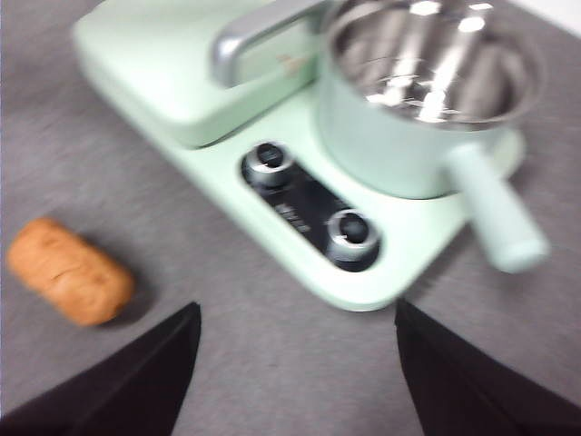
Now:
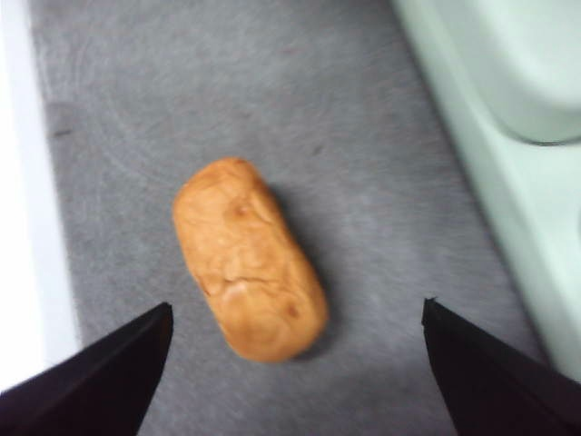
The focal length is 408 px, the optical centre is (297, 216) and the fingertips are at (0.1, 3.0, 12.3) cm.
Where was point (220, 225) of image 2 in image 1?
[36, 253]
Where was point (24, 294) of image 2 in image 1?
out of view
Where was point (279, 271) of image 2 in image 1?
[81, 261]
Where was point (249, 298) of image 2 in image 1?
[68, 281]
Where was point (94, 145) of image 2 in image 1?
out of view
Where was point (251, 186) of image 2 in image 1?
[49, 228]
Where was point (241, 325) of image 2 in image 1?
[69, 299]
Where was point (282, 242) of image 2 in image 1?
[78, 246]
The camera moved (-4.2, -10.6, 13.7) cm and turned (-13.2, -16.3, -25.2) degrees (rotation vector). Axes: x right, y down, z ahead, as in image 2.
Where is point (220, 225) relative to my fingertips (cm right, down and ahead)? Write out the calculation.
Same point in image 1: (36, 253)
Lens distortion: small
Without the rotation = (36, 253) rotated by (13.2, 16.3, 25.2) degrees = (197, 81)
Disparity in y = 81 - 225 = -144 px
Pixels from centre = 81 - 216 = -135 px
Depth = (focal length * move down - pixels from centre * move ahead) / disparity = (408 * (-10.6) - (-135) * 13.7) / (-144) = (-4324.8 - (-1849.5)) / (-144) = -2475.3 / (-144) = 17.2 cm
Right of the camera = (x - centre x) * depth / focal length = (220 - 297) * 17.2 / 408 = -3.2 cm
Down from the camera = (y - centre y) * depth / focal length = (225 - 216) * 17.2 / 408 = 0.4 cm
From the fingertips = (right, down, depth) - fingertips = (-3.2, 0.4, 17.2) - (0.1, 3.0, 12.3) = (-3.3, -2.6, 4.9) cm
If I closed now, would that point be between the fingertips? no
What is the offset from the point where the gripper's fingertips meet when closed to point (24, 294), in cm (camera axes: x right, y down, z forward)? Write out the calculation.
Same point in image 1: out of view, so can't triangulate
Depth by eye ~ 20.5 cm
Right of the camera = (x - centre x) * depth / focal length = (24 - 297) * 20.5 / 408 = -13.7 cm
Down from the camera = (y - centre y) * depth / focal length = (294 - 216) * 20.5 / 408 = 3.9 cm
From the fingertips = (right, down, depth) - fingertips = (-13.7, 3.9, 20.5) - (0.1, 3.0, 12.3) = (-13.8, 0.9, 8.2) cm
If I closed now, would that point be between the fingertips? no
